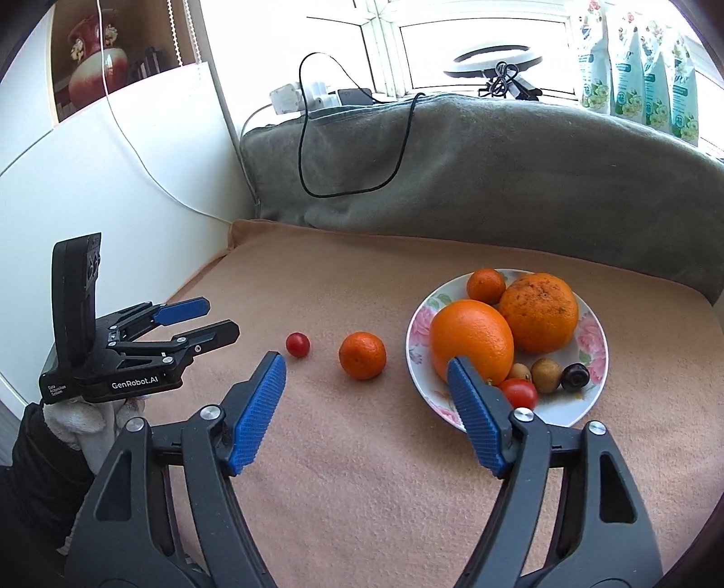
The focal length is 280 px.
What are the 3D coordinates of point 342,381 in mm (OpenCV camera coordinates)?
(-19, 86, 240)

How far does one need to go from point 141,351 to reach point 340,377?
0.170m

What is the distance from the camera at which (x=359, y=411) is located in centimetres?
21.4

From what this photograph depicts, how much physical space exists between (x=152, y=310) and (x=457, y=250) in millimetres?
344

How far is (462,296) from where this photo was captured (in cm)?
26.2

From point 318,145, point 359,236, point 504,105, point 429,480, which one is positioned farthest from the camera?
point 359,236

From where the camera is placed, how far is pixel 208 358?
292 millimetres

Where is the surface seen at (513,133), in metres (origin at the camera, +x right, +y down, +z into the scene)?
(0.150, -0.152, 0.219)

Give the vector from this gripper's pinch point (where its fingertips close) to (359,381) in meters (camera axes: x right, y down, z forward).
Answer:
(-0.005, 0.048, 0.108)

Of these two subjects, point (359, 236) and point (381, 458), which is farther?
point (359, 236)

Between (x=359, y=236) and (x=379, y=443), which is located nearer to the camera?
(x=379, y=443)

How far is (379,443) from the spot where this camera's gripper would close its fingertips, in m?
0.100

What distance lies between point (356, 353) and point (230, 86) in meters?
0.532

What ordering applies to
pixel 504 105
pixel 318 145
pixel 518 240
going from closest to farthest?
pixel 504 105 → pixel 518 240 → pixel 318 145

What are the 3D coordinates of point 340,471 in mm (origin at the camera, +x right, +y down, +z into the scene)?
(-17, 136, 172)

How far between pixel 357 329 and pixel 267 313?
127 mm

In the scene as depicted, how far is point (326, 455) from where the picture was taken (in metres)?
0.184

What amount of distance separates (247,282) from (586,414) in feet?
1.474

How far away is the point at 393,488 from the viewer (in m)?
0.154

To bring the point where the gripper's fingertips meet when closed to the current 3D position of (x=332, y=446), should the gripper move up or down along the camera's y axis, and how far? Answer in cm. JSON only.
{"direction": "down", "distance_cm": 8.8}

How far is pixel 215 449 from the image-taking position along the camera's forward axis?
0.058 metres

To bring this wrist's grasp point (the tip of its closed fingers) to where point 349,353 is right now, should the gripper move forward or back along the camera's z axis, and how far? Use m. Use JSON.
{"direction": "forward", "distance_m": 0.098}

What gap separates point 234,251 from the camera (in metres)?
0.491

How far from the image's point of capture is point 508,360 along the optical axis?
16.9cm

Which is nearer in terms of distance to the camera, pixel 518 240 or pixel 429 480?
pixel 429 480

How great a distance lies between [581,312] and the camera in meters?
0.199

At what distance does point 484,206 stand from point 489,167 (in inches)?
1.79
